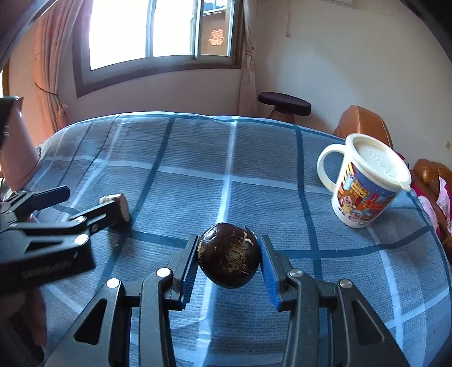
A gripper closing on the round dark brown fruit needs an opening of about 4.0cm.
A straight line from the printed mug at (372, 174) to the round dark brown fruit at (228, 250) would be 15.5cm long.
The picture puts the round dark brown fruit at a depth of 10.0cm.
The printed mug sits 12.6cm from the camera.
